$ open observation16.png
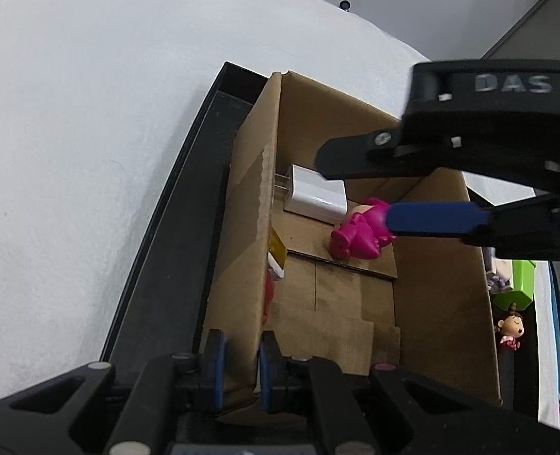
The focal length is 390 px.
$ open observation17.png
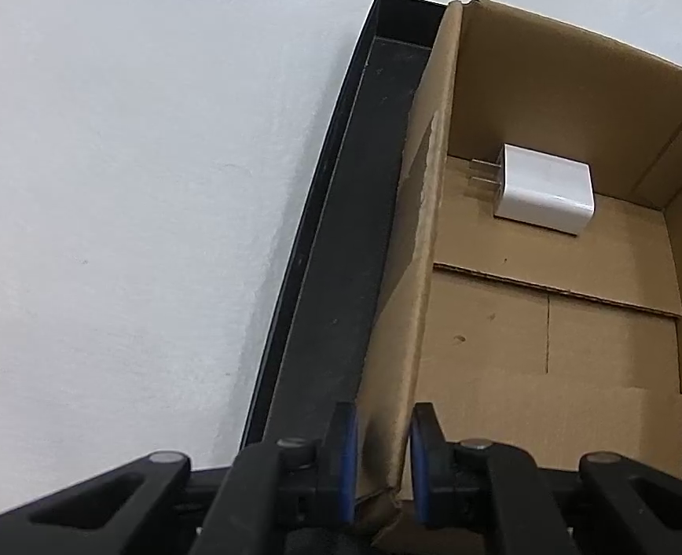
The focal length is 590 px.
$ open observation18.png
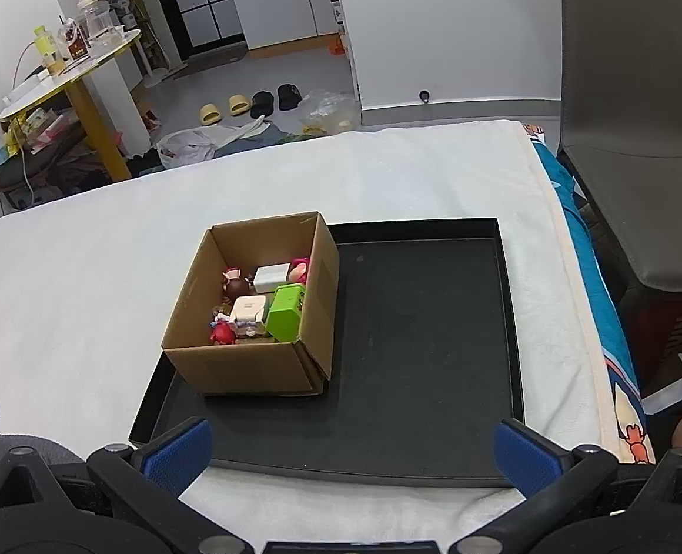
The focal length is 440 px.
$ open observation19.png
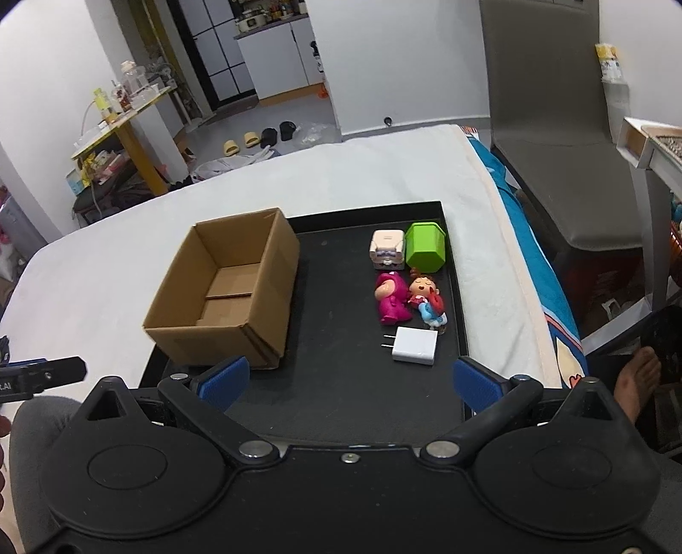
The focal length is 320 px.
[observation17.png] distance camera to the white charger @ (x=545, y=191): 0.250 meters
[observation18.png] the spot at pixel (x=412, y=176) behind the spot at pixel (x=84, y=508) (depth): 0.599 meters
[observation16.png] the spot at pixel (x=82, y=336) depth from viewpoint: 0.192 meters
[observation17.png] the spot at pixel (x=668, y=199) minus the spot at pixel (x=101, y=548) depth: 0.200 meters
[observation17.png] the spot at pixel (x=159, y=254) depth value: 0.253 meters
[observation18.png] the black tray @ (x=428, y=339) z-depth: 0.466 meters
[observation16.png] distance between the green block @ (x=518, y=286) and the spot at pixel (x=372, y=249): 0.204 meters
